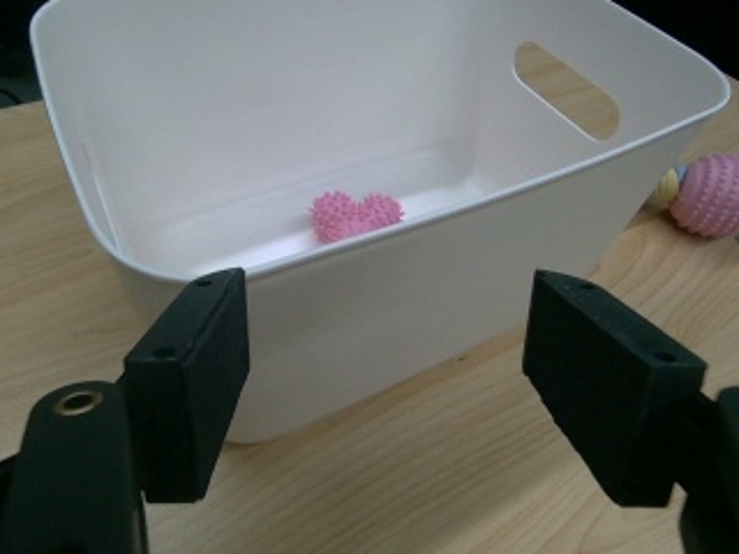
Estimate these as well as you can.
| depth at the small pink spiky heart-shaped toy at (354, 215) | 31 cm |
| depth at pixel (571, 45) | 28 cm |
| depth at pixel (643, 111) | 26 cm |
